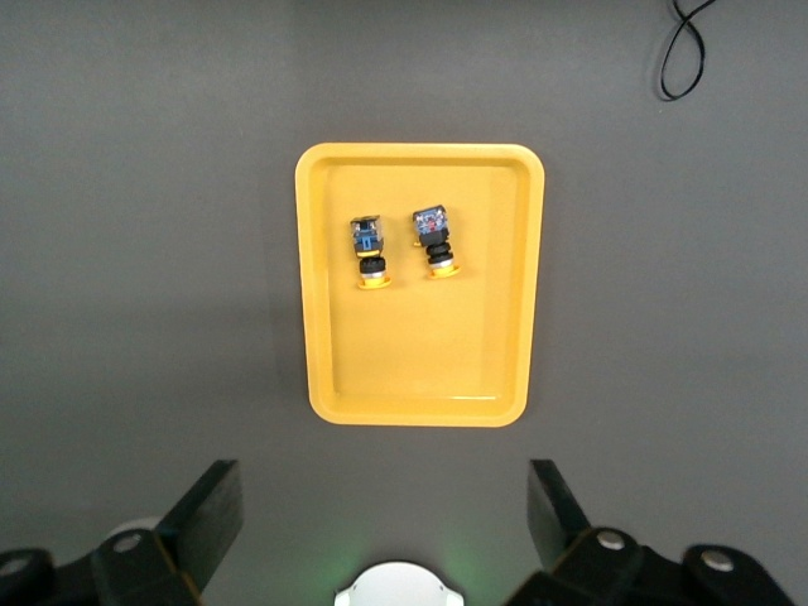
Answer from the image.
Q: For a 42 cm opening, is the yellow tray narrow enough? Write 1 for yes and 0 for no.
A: 1
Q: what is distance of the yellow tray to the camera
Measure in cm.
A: 60.8 cm
